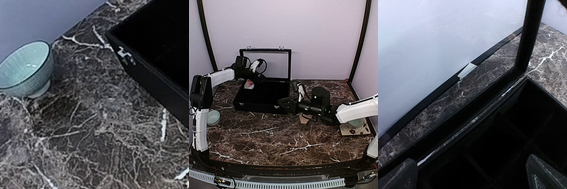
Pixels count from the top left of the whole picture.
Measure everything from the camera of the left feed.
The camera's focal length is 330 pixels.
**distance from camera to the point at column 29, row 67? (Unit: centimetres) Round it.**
Approx. 55 cm.

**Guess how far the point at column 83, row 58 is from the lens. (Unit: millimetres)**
Approx. 563 mm.

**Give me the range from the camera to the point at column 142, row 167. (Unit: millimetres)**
Approx. 357 mm.

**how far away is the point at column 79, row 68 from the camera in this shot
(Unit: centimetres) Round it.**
Approx. 55 cm.

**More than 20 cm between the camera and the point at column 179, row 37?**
Yes.

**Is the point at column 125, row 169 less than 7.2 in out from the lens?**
No.

